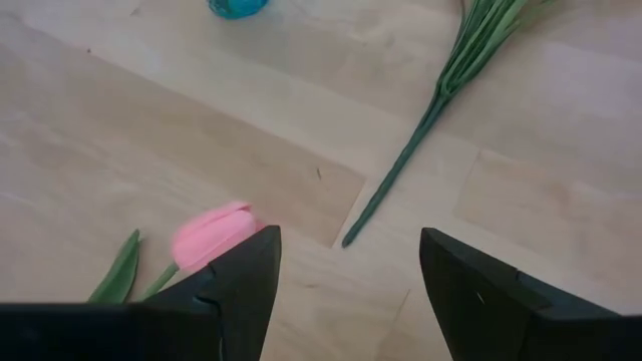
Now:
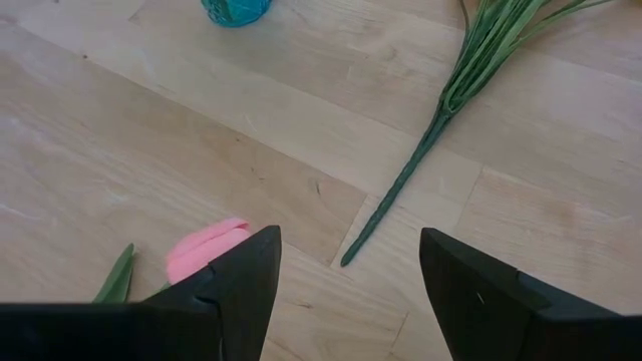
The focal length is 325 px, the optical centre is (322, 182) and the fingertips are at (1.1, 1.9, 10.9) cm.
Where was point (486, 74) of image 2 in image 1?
[481, 59]
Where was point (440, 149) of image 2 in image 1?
[438, 133]
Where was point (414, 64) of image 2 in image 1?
[412, 50]
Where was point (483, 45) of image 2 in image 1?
[478, 31]
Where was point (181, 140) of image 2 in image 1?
[184, 130]
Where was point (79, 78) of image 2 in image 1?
[83, 72]
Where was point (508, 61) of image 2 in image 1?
[504, 45]
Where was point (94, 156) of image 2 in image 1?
[99, 147]
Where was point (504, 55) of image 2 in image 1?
[498, 40]
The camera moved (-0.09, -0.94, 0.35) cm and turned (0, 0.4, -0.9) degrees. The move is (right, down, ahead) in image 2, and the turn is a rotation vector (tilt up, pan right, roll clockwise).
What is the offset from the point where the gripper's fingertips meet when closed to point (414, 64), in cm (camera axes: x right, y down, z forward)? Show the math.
Same point in image 1: (412, 50)
Lens distortion: small
With the camera's turn undone = (412, 50) rotated by (0, -0.4, 0.9) degrees = (412, 52)
Disparity in y = 52 − 64 = -12 px
Pixels from centre = 52 − 182 = -130 px
Depth = (focal length × move down − pixels from centre × move ahead) / disparity = (325 × (-0.94) − (-130) × 0.35) / (-12) = (-305.5 − (-45.5)) / (-12) = -260 / (-12) = 21.7 cm
Right of the camera = (x − centre x) × depth / focal length = (414 − 322) × 21.7 / 325 = 6.1 cm
Down from the camera = (y − centre y) × depth / focal length = (64 − 182) × 21.7 / 325 = -7.9 cm
From the fingertips = (right, down, depth) − fingertips = (6.1, -7.9, 21.7) − (1.1, 1.9, 10.9) = (5.0, -9.8, 10.8) cm
Between the fingers? no
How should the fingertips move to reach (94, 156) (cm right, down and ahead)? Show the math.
Same point in image 1: (99, 147)
Lens distortion: small
With the camera's turn undone = (99, 147) rotated by (0, -0.4, 0.9) degrees = (96, 143)
Disparity in y = 143 − 156 = -13 px
Pixels from centre = 143 − 182 = -39 px
Depth = (focal length × move down − pixels from centre × move ahead) / disparity = (325 × (-0.94) − (-39) × 0.35) / (-13) = (-305.5 − (-13.65)) / (-13) = -291.85 / (-13) = 22.5 cm
Right of the camera ≈ -16.0 cm
Down from the camera ≈ -1.8 cm
From the fingertips = (right, down, depth) − fingertips = (-16.0, -1.8, 22.5) − (1.1, 1.9, 10.9) = (-17.1, -3.7, 11.6) cm
Between the fingers? no
